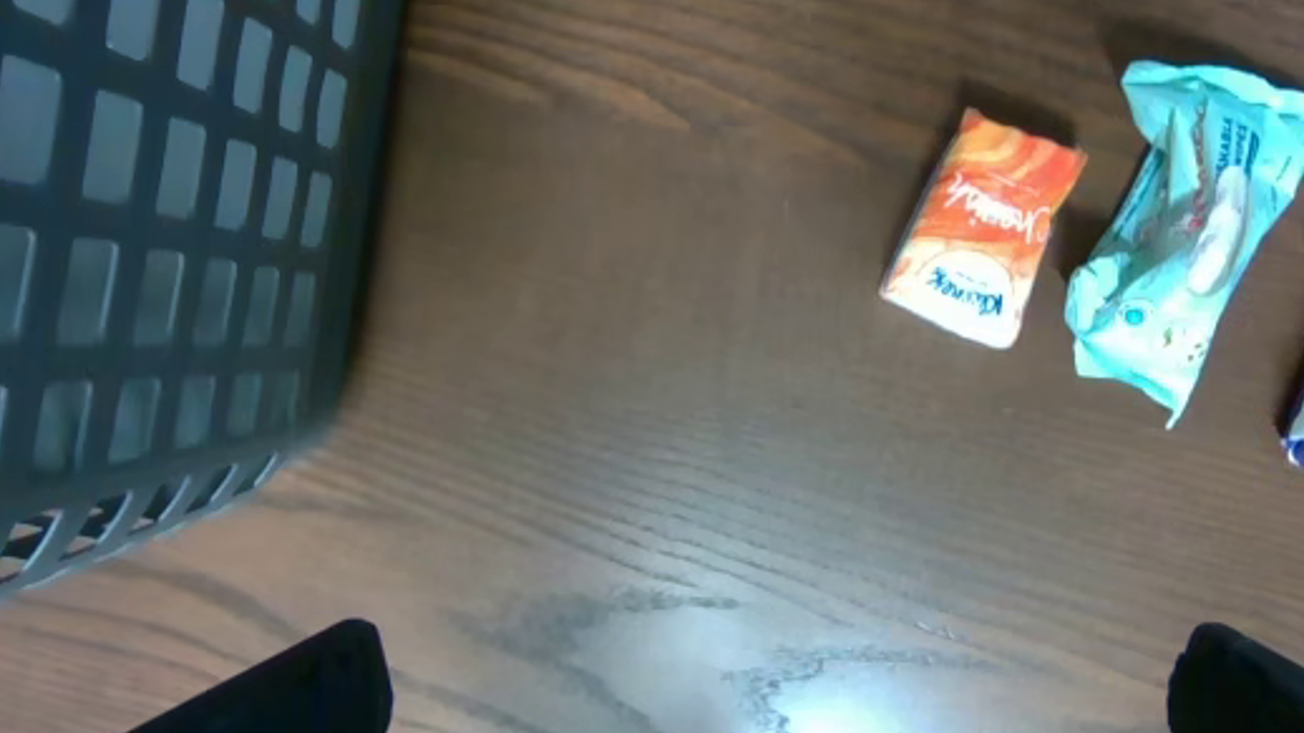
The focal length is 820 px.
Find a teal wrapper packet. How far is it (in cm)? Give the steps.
Location: (1237, 134)
Opposite edges: (1080, 374), (1246, 75)
Span in the image = sqrt((1246 - 1080)**2 + (374 - 75)**2) = 342 px
Actual span ~ 11.7 cm
Depth = focal length * actual span / span in the image = 820 * 11.7 / 342 = 28.1 cm
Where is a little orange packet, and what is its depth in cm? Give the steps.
Location: (962, 273)
Opposite edges: (943, 326), (1020, 132)
Span in the image = sqrt((1020 - 943)**2 + (326 - 132)**2) = 209 px
Actual span ~ 7.2 cm
Depth = focal length * actual span / span in the image = 820 * 7.2 / 209 = 28.2 cm
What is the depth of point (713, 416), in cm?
33.0
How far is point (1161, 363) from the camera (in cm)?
28.0
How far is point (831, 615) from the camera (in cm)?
32.7
